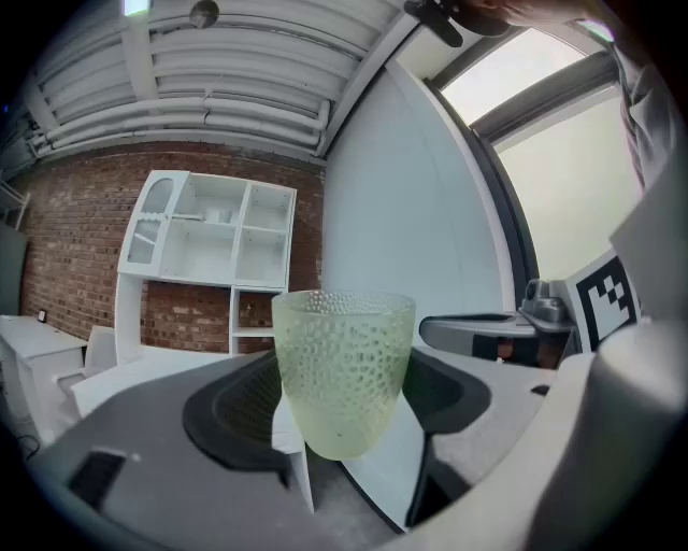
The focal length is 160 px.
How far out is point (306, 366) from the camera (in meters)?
0.06

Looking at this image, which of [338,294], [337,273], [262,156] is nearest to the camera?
[338,294]

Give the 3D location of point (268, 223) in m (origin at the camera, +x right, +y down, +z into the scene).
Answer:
(-0.542, -0.364, 1.055)

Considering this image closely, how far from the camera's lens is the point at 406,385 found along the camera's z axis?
7.4 cm

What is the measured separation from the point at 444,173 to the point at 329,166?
1274 millimetres

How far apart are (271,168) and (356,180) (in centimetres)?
84.3

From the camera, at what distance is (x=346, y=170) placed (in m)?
1.02

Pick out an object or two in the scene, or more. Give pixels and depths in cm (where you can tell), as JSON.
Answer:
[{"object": "white shelf", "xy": [210, 253], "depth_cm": 84.3}, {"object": "brick wall", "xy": [65, 242]}]

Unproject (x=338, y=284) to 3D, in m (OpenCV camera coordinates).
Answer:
(-0.043, 0.060, 0.988)

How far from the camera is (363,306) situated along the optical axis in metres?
0.10

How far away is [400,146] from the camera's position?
0.58 meters

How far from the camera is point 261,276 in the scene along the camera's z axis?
38.92 inches

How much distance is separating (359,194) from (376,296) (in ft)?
2.89

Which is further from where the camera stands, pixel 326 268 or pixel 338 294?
pixel 326 268

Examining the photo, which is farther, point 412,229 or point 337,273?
point 337,273

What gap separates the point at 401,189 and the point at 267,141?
1.27 metres

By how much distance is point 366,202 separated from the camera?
782 mm

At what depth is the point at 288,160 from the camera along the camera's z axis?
127.9cm
